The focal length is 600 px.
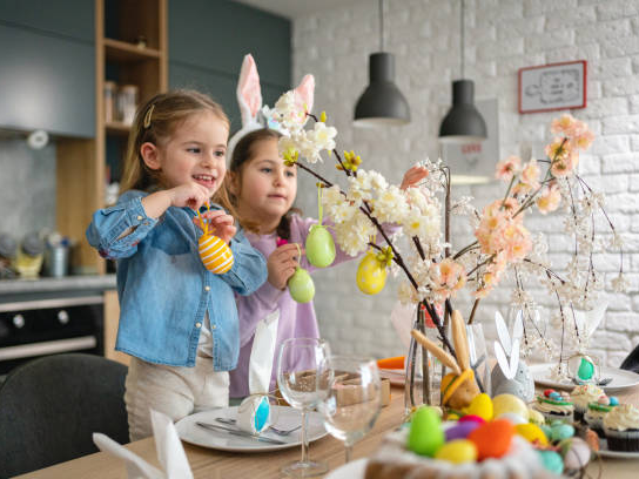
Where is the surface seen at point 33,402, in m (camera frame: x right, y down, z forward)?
(-0.51, 0.29, 1.08)

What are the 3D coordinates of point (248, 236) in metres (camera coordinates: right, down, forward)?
(-0.21, -0.01, 1.79)

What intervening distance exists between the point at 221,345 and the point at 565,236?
7.76 ft

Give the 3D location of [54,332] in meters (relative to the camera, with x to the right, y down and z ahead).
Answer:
(-1.26, 0.45, 2.88)

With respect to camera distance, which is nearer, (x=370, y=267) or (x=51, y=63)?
(x=370, y=267)

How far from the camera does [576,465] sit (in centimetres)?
63

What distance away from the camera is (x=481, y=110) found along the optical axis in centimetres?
344

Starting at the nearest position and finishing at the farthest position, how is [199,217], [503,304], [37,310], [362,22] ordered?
1. [199,217]
2. [37,310]
3. [503,304]
4. [362,22]

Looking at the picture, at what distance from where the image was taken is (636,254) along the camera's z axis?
117 inches

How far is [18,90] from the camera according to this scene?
2.94 m

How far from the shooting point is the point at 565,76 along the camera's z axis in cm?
317

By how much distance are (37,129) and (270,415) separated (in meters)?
2.58

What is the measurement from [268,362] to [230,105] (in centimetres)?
305

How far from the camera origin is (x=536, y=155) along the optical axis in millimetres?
3240

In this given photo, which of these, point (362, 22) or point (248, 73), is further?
point (362, 22)

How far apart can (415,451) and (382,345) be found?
3455mm

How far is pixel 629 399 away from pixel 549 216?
2150 millimetres

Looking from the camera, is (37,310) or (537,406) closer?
(537,406)

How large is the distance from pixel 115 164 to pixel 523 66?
97.4 inches

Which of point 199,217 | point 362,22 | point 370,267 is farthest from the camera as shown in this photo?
point 362,22

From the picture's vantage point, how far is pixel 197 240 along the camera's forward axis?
54.1 inches

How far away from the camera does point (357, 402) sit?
0.70 m

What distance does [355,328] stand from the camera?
13.2 feet
